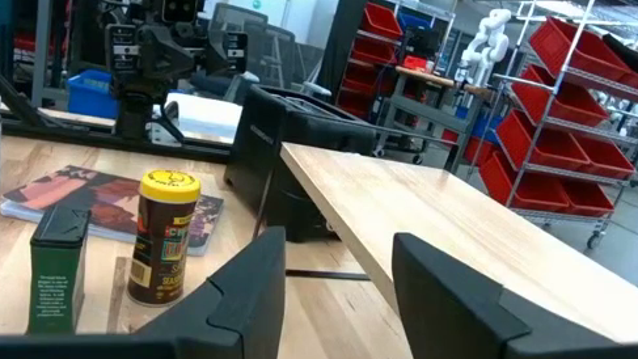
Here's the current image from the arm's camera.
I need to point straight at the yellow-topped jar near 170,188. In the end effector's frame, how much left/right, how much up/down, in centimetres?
11.6 centimetres left / 7.1 centimetres down
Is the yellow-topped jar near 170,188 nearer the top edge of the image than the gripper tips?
yes
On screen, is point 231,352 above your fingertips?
no
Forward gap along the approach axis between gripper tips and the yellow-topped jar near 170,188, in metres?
0.214 metres
